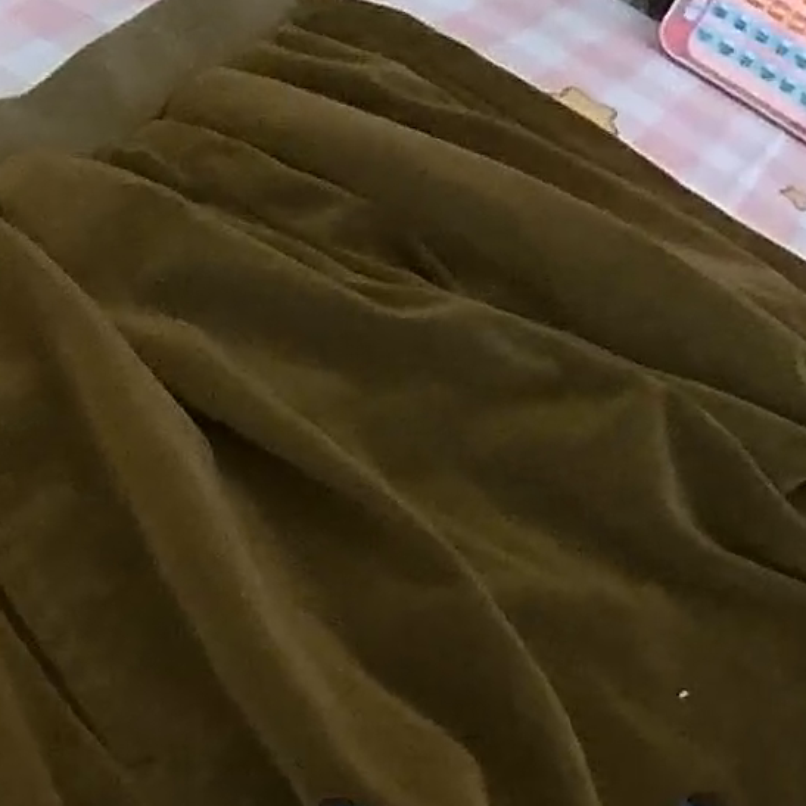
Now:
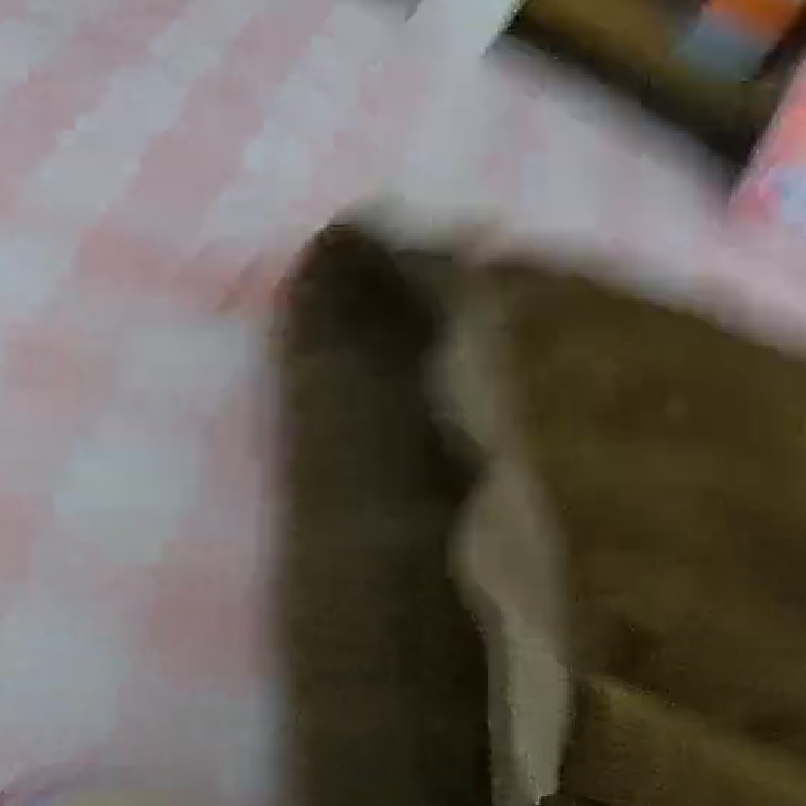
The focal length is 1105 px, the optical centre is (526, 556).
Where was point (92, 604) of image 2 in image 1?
out of view
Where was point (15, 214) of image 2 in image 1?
out of view
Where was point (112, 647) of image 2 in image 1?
out of view
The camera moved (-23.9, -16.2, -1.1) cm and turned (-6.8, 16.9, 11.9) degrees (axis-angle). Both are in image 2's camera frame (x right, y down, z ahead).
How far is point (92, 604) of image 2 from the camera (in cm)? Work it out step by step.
In image 1: out of view, so can't triangulate
Depth ≈ 21.0 cm
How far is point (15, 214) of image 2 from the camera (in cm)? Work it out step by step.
In image 1: out of view, so can't triangulate
Depth ≈ 26.4 cm
